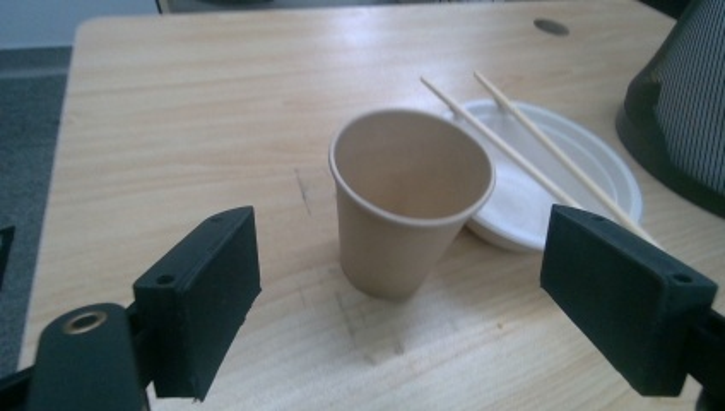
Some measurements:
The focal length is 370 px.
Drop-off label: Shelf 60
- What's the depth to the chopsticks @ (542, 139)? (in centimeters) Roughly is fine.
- 24 centimetres
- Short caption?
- Paper cup on a wooden table
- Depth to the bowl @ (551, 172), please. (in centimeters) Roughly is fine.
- 27 centimetres
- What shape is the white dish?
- The white dish is round.
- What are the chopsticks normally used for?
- They are used for picking up and eating food.
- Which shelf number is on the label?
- The label says shelf 60.
